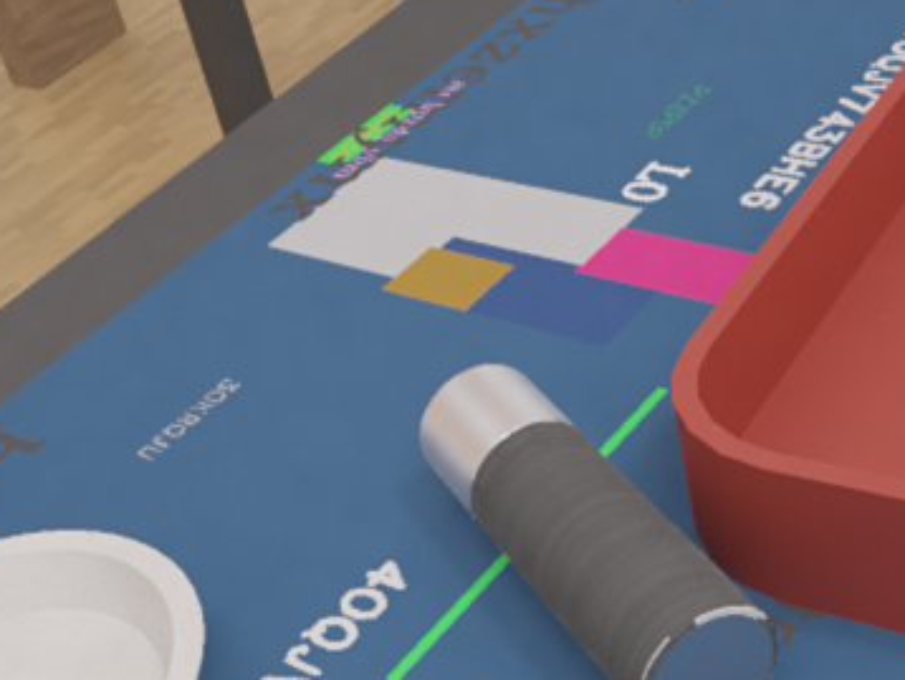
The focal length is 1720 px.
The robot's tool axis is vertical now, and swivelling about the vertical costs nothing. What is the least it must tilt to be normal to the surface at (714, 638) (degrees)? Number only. 90
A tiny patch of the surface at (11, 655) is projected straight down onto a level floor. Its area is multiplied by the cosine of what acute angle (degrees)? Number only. 0
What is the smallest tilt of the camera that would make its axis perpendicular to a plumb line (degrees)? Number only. 34
